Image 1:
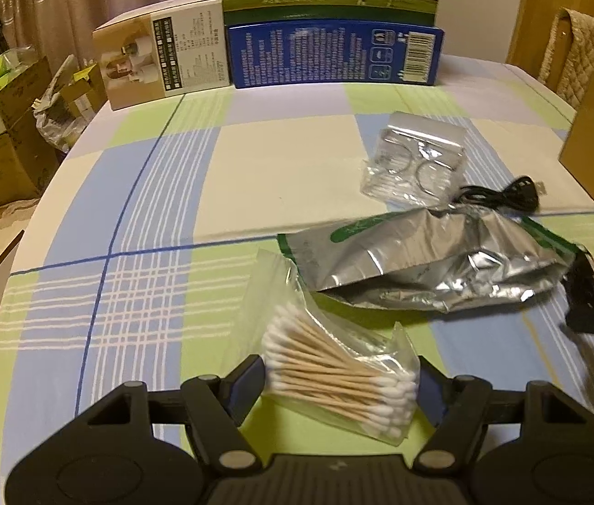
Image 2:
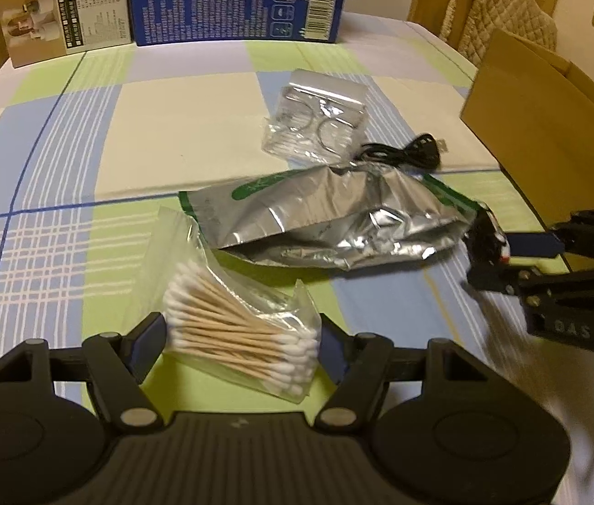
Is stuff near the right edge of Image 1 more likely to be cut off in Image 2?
No.
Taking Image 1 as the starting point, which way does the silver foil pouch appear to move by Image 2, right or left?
Left.
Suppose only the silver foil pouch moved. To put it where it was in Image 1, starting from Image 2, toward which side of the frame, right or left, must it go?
Right.
